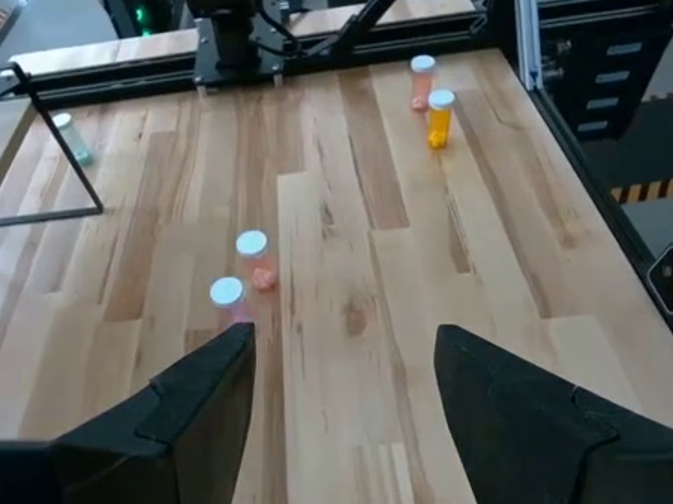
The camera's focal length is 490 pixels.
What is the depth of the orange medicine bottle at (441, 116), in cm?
55.0
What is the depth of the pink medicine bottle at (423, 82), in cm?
56.3
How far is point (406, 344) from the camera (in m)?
0.41
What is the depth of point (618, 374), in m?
0.37
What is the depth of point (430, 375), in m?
0.39
